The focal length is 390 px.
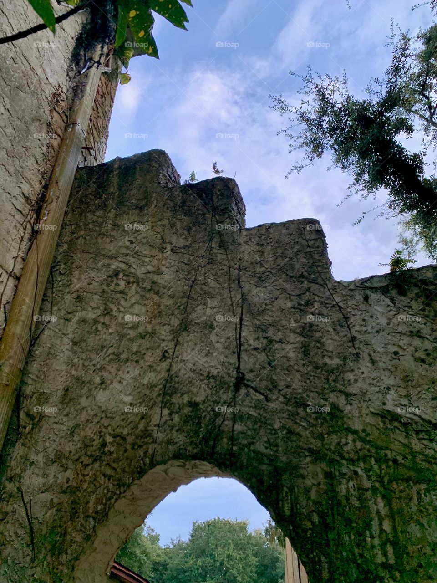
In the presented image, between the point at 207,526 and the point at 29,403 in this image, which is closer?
the point at 29,403

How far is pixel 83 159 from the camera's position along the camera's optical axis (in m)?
3.56

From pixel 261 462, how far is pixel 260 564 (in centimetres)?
1918

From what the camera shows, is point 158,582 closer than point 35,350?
No

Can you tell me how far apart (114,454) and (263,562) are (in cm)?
1910

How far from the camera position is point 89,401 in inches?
92.2

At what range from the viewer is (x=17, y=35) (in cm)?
108

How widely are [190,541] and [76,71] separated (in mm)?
20354

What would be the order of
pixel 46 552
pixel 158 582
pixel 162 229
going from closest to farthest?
pixel 46 552 < pixel 162 229 < pixel 158 582

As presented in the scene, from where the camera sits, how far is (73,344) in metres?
2.53

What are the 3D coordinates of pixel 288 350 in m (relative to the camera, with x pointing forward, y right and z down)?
(2.24, 0.40, 0.33)

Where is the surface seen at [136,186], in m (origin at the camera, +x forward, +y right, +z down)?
(3.04, -0.63, -0.81)

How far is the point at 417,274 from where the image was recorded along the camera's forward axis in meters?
2.30

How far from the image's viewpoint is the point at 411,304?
224cm

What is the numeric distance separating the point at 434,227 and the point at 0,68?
24.1 ft

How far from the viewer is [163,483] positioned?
227cm

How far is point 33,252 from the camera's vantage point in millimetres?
2752

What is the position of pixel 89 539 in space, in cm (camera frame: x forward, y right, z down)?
(204, -66, 128)

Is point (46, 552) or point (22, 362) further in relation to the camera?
point (22, 362)

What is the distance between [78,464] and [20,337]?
34.8 inches

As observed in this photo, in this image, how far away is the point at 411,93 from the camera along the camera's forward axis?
7.79m

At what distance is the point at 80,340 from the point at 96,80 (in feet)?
8.63

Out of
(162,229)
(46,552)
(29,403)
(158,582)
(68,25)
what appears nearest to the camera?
(46,552)
